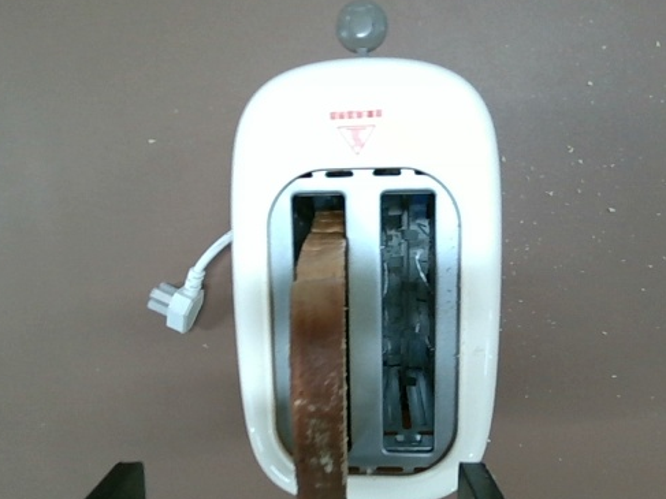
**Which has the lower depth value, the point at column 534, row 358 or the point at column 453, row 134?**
That would be the point at column 453, row 134.

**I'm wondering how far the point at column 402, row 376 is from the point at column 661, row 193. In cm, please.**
Just about 25 centimeters.

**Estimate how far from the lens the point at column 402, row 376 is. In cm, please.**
Roughly 27 centimeters from the viewpoint.

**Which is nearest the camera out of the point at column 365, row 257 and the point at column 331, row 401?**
It looks like the point at column 331, row 401 is nearer.

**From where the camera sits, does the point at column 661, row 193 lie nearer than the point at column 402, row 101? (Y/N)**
N

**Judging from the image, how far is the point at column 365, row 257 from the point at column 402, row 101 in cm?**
I'd say 7 centimeters.

